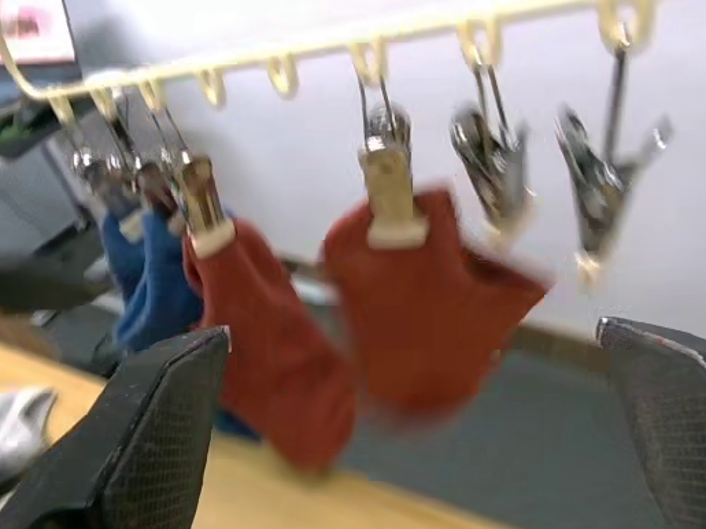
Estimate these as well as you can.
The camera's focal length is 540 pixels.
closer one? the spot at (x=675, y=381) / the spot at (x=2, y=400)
The spot at (x=675, y=381) is closest.
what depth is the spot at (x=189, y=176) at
About 0.267 m.
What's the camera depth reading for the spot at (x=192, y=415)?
Looks like 0.084 m.
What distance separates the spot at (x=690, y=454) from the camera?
Depth: 0.075 m.
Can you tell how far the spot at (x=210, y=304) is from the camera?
I'd estimate 0.297 m.
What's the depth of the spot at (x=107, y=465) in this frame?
0.061 m or so.
